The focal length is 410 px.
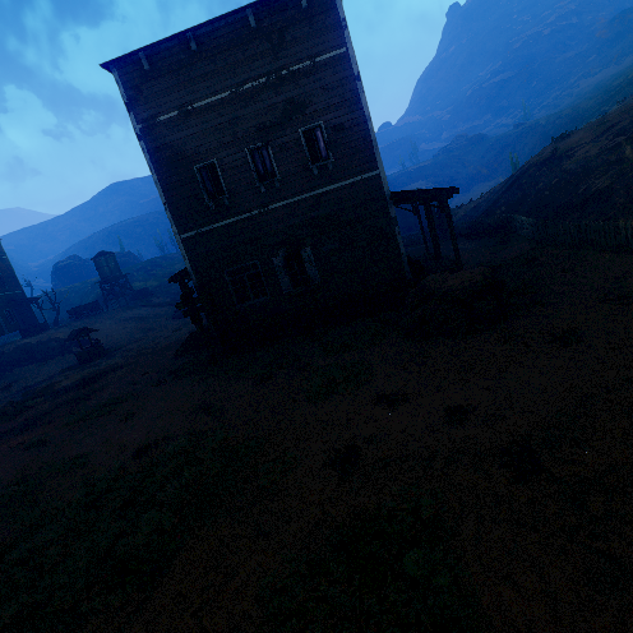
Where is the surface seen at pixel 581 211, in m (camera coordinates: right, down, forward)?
(12.38, -4.90, 19.10)

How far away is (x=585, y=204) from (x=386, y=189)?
37.4 feet

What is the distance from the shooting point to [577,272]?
12.8 meters

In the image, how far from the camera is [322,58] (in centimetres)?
1389

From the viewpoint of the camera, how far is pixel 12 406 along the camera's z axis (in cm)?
1896

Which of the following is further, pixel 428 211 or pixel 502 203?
pixel 502 203

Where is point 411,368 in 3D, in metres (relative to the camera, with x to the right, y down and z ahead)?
(2.24, 1.22, 9.53)

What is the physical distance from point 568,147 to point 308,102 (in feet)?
71.4

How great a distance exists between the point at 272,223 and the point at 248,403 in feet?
23.9

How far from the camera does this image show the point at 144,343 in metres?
27.9

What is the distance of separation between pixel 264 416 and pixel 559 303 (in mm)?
8177

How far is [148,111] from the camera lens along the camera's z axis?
1471 centimetres

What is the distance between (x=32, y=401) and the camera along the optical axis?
19.7 m

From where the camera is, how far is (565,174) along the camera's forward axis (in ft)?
82.6

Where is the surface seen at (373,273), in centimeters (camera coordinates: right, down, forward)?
(214, -159, 1537)

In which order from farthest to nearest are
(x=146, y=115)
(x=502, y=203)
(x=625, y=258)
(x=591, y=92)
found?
1. (x=591, y=92)
2. (x=502, y=203)
3. (x=146, y=115)
4. (x=625, y=258)

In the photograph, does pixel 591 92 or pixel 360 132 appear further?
pixel 591 92

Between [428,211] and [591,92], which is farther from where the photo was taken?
[591,92]

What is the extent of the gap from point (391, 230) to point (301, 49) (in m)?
6.67

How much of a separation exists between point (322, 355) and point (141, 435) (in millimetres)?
5598

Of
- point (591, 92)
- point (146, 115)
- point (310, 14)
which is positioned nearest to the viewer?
point (310, 14)

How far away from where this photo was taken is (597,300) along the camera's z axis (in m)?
10.1

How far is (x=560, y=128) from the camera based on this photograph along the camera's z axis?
216 ft
